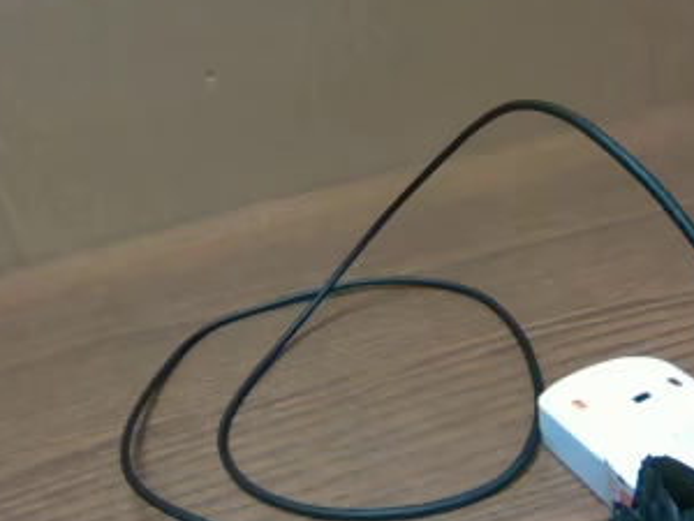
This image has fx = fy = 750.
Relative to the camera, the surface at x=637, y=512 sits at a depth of 101 mm.
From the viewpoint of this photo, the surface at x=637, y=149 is 606 mm away.
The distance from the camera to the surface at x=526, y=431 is 361 mm.
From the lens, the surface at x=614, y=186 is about 558 mm away.
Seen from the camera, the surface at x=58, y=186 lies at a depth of 597 mm.
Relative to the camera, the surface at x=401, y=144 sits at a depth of 638 mm.
